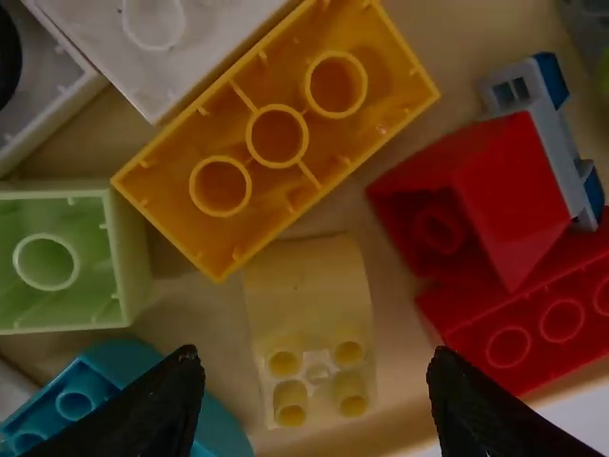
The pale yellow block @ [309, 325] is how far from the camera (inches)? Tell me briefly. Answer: Measured from the camera, the pale yellow block @ [309, 325] is 3.8 in away.
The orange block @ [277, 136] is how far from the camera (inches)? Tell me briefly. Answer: Measured from the camera, the orange block @ [277, 136] is 3.3 in away.
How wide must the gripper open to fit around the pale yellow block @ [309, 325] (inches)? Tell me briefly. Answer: The span of the pale yellow block @ [309, 325] from edge to edge is 1.2 in.
